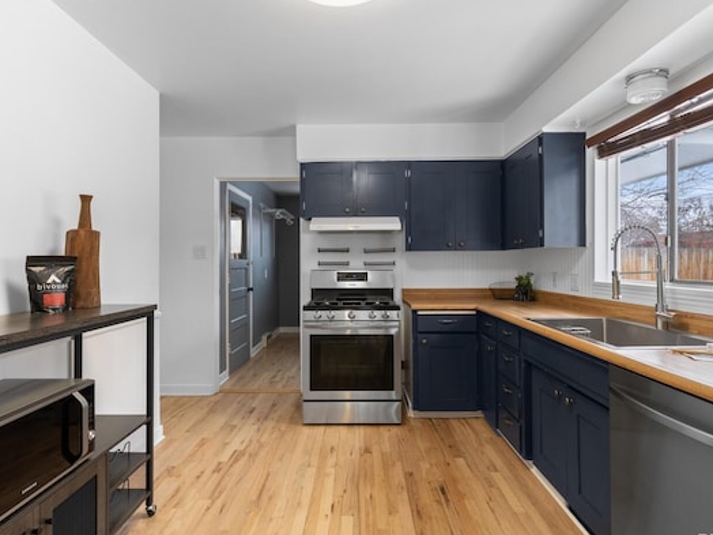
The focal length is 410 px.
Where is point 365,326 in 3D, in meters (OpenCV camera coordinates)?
(0.07, 0.45, 3.19)

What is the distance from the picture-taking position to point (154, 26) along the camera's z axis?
208cm

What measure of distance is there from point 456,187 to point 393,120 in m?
0.80

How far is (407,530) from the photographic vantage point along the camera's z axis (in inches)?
75.6

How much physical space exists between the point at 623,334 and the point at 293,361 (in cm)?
373

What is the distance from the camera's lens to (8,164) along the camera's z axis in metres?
1.65

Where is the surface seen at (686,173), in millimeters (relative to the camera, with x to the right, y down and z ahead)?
(1723, -493, 2168)

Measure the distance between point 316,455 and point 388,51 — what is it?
2.51 meters

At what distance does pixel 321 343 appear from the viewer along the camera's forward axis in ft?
10.5

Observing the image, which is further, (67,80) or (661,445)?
(67,80)

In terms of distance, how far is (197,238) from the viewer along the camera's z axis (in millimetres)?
3865

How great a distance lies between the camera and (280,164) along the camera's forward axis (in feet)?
13.0

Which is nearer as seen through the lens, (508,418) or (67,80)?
(67,80)

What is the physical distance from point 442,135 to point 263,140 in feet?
5.58

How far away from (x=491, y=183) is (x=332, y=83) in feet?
5.54

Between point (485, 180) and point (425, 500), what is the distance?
8.49 feet

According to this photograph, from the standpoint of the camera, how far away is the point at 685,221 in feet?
7.17

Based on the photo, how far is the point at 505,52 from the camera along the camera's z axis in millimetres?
2377

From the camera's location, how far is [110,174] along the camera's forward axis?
2355 mm

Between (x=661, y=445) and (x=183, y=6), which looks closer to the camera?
(x=661, y=445)

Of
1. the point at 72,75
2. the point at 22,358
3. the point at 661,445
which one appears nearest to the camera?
the point at 661,445

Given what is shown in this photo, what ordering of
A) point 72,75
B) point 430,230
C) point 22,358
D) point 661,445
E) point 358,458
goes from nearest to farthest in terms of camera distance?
point 661,445
point 22,358
point 72,75
point 358,458
point 430,230

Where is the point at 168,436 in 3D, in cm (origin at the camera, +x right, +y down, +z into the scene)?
(-135, 121, 294)
